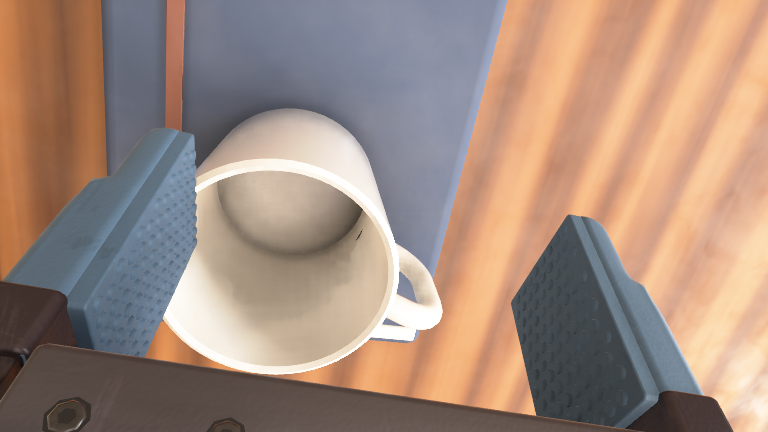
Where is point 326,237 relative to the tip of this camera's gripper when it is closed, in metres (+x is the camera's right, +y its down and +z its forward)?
(-0.030, 0.008, 0.137)

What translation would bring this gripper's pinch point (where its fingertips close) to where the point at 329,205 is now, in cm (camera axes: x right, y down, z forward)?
(-2.7, -0.9, 13.0)

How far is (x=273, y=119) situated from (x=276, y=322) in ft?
0.298

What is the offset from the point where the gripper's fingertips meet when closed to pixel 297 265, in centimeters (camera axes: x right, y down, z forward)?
(-4.4, 2.3, 12.9)

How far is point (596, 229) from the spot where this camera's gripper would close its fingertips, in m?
0.057

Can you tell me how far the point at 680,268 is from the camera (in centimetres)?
34.5

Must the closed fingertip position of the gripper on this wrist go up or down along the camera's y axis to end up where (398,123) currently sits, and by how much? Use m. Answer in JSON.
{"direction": "up", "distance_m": 0.052}

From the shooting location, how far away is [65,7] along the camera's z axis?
0.787 feet

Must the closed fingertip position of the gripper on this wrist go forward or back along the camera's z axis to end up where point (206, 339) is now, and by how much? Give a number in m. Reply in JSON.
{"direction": "forward", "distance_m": 0.055}

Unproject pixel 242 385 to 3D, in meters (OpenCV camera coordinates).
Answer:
(-0.018, 0.022, 0.063)

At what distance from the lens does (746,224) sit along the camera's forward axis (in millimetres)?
335

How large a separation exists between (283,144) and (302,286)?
0.092 meters

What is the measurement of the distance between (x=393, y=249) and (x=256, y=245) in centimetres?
11.8

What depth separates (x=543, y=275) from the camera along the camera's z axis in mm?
131

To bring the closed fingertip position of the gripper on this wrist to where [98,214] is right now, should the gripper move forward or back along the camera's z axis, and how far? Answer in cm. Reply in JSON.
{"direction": "back", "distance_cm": 4.5}

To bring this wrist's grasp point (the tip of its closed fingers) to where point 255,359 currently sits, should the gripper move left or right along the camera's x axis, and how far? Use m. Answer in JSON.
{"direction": "left", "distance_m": 0.049}

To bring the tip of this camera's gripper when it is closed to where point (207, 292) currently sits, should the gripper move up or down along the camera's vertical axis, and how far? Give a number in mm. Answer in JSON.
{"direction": "down", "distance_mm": 29}

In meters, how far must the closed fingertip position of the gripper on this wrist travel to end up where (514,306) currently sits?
0.051

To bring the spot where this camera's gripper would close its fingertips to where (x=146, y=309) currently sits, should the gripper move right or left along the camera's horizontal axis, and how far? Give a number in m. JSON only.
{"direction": "left", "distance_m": 0.048}

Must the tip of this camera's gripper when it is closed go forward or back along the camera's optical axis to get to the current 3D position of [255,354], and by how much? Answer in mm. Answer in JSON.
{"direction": "forward", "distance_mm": 63}
